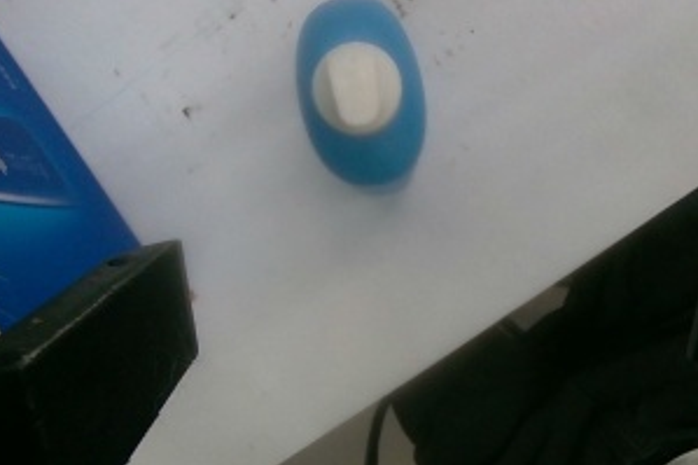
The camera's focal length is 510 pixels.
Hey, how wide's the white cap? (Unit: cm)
3.1 cm
